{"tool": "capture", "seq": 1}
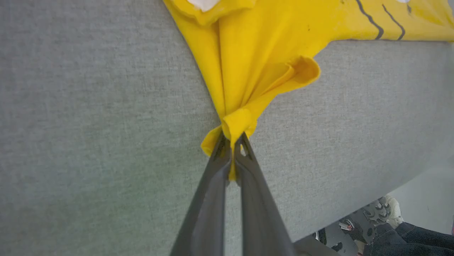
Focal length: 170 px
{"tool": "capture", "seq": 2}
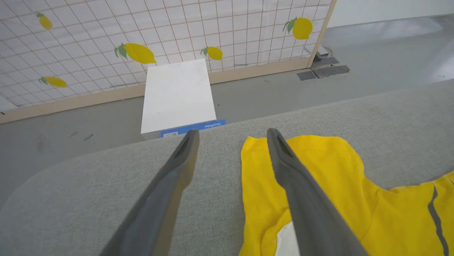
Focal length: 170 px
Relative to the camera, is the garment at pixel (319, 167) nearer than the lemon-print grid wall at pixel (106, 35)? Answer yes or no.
Yes
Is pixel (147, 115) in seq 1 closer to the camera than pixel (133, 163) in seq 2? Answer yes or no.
Yes
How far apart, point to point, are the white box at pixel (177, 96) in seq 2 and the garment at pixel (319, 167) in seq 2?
47.8 cm
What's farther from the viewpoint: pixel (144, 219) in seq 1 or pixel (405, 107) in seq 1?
Pixel (405, 107) in seq 1
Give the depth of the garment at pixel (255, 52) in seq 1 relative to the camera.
12.0 cm
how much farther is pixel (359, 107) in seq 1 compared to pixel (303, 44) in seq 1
4.5 cm
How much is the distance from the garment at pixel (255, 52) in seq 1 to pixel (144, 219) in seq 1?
13.8 cm
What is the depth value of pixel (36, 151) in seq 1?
9.8 cm
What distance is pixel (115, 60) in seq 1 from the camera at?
10.7 cm
